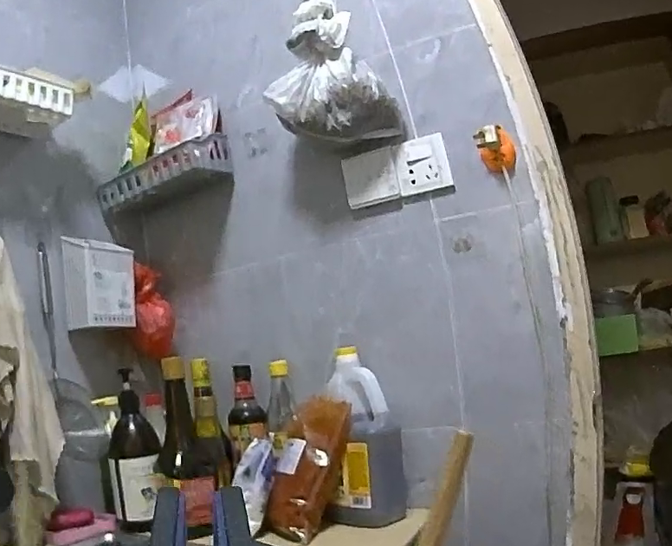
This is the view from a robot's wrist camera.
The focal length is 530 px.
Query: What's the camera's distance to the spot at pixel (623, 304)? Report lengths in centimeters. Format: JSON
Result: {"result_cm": 169.9}
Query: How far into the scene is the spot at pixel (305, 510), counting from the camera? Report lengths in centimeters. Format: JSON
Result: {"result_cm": 65.1}
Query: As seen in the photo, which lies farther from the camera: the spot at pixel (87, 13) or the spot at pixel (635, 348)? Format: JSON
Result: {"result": "spot at pixel (635, 348)"}
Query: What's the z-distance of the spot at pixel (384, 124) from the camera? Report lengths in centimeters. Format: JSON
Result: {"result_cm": 79.5}
